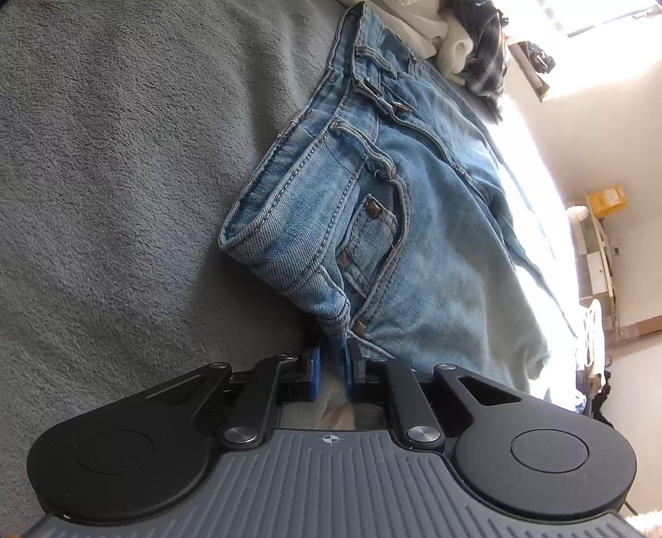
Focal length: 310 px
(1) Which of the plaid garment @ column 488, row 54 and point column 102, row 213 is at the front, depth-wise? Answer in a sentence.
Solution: That would be point column 102, row 213.
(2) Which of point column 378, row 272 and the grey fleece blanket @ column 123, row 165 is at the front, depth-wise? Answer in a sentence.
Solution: That would be the grey fleece blanket @ column 123, row 165.
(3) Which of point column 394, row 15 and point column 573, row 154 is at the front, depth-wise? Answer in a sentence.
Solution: That would be point column 394, row 15.
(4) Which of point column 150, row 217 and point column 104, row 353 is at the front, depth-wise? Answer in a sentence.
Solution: That would be point column 104, row 353.
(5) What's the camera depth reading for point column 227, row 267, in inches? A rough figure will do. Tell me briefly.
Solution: 5 inches, roughly.
